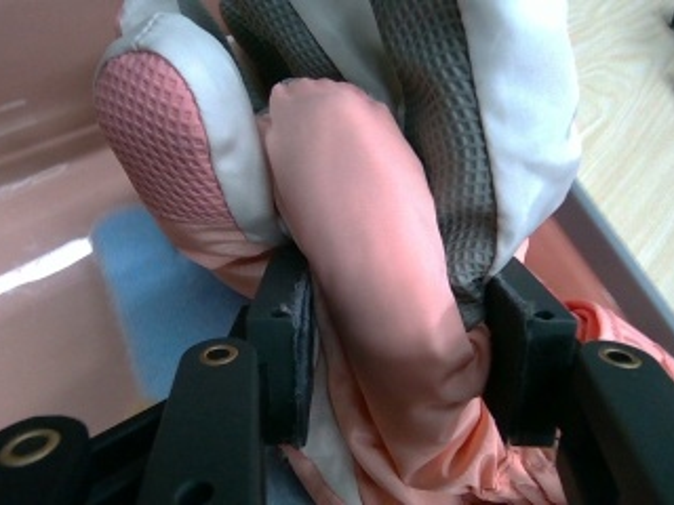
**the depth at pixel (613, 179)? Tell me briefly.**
The distance from the camera to pixel (613, 179) is 29.8 cm.

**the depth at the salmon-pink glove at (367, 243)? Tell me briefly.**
The distance from the camera to the salmon-pink glove at (367, 243) is 7.6 cm.

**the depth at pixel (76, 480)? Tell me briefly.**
The distance from the camera to pixel (76, 480) is 5.2 cm.

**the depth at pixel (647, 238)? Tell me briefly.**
The distance from the camera to pixel (647, 238) is 29.5 cm.

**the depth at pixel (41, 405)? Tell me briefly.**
The distance from the camera to pixel (41, 405) is 14.1 cm.

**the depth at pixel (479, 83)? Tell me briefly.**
The distance from the camera to pixel (479, 83) is 6.9 cm.

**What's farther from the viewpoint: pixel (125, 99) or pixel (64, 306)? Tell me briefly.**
Of pixel (125, 99) and pixel (64, 306), the more remote from the camera is pixel (64, 306).

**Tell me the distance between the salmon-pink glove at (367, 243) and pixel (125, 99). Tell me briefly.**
Going straight from the salmon-pink glove at (367, 243) to pixel (125, 99) covers 4.4 cm.

